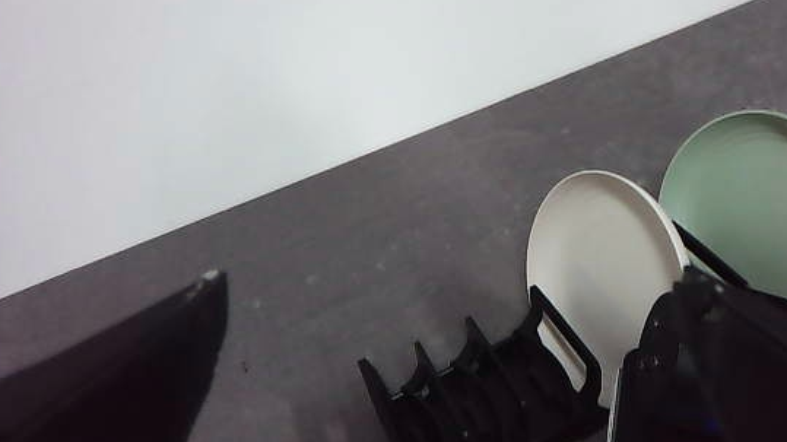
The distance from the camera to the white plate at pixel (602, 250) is 58.9 centimeters.
